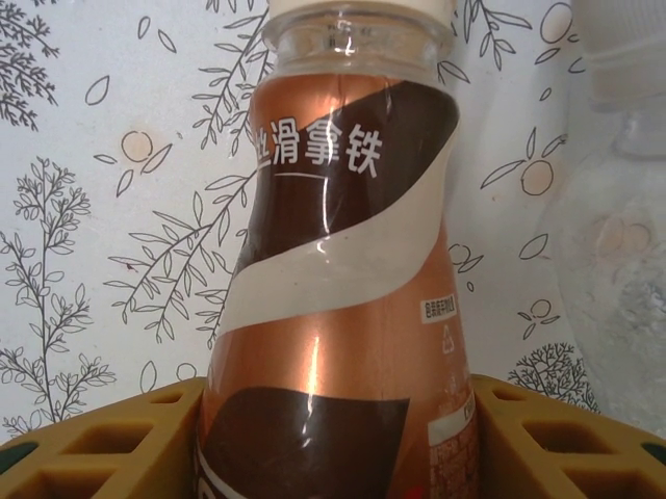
- Can you tell if the point at x=241, y=93 is more than 4 centimeters away from the camera?
- yes
- Can you tell if the brown bottle at x=343, y=312 is more than 10 centimeters away from the camera?
- no
- Can you tell if the point at x=424, y=364 is more than 3 centimeters away from the camera?
- yes
- Can you tell if the point at x=412, y=76 is more than 3 centimeters away from the camera?
- yes
